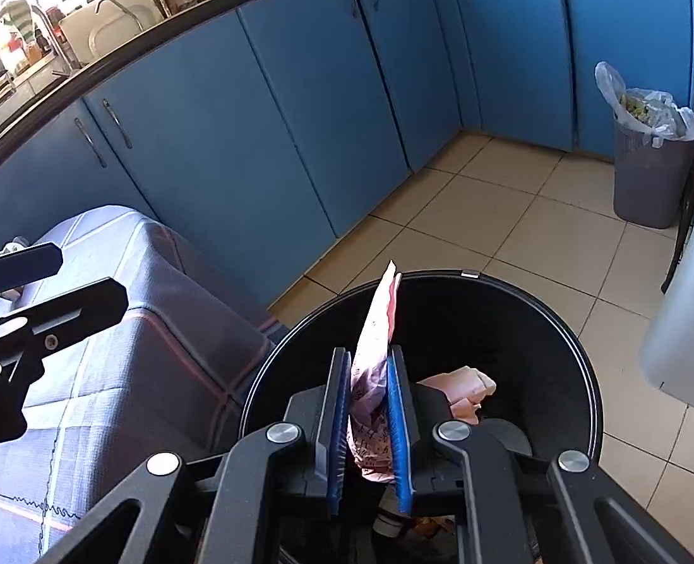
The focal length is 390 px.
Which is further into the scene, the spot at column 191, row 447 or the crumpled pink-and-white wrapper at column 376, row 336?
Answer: the spot at column 191, row 447
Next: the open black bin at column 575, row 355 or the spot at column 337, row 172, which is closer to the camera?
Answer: the open black bin at column 575, row 355
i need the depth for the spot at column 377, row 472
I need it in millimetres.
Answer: 116mm
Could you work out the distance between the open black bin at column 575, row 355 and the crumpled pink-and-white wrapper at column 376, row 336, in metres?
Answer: 0.141m
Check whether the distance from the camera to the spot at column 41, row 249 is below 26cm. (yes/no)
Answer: yes
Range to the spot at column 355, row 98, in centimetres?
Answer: 97.8cm
